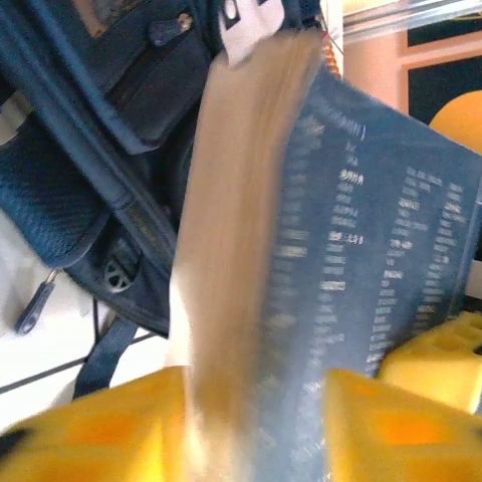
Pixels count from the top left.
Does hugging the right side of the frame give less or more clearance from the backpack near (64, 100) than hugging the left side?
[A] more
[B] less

A

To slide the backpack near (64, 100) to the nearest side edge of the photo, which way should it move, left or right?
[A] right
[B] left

B

